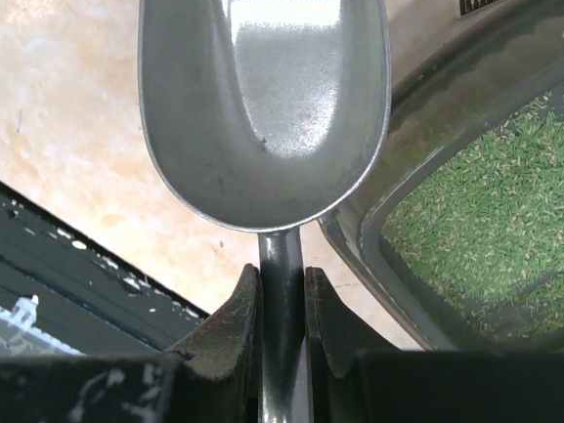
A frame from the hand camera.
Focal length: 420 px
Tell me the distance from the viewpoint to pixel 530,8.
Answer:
I'd say 24.6 centimeters.
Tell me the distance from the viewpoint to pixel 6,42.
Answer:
I'd say 32.5 centimeters.
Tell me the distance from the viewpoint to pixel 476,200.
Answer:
I'd say 36.6 centimeters.
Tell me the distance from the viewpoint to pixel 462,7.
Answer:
I'd say 30.4 centimeters.
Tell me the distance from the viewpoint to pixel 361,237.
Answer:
I'd say 26.5 centimeters.
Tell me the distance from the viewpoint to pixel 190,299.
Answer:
I'd say 42.8 centimeters.
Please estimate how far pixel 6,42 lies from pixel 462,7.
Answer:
Straight line: 34.0 centimeters.
